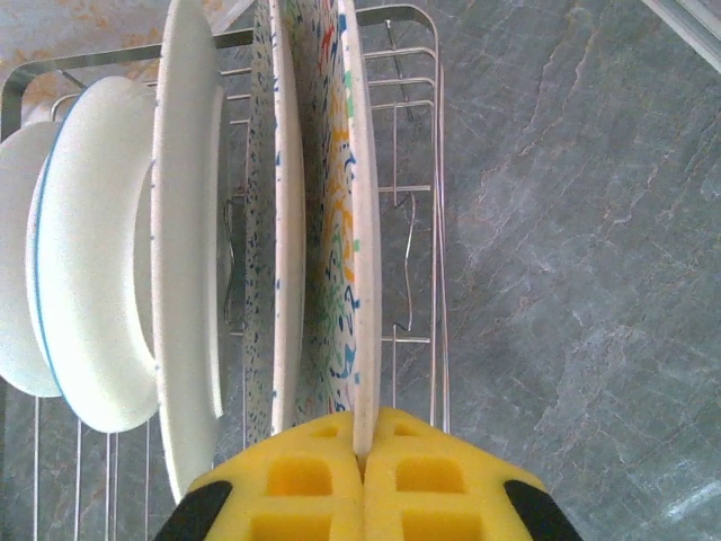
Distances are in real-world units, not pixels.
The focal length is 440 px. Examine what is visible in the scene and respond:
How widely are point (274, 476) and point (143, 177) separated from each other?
19.5cm

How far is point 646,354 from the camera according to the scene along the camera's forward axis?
0.298 m

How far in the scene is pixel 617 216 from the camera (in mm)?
306

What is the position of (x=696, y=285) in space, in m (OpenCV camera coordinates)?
(0.223, 0.013, 0.293)

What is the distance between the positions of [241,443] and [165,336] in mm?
283

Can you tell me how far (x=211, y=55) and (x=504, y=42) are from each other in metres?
0.239

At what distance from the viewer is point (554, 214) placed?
0.317 meters

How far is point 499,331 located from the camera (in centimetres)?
32.3

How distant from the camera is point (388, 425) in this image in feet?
0.271

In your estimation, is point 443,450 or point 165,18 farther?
point 165,18

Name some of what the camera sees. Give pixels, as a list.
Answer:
- speckled plate (282, 225)
- floral plate (332, 203)

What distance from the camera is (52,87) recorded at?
1.077 feet

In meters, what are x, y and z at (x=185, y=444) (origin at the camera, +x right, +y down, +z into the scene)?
(-0.061, 0.060, 0.148)

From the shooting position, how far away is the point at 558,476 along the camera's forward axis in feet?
1.014

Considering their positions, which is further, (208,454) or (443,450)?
(208,454)

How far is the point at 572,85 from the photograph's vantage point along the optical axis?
317mm

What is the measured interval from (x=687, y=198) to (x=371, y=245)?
312 mm

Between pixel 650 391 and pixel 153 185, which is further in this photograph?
pixel 650 391
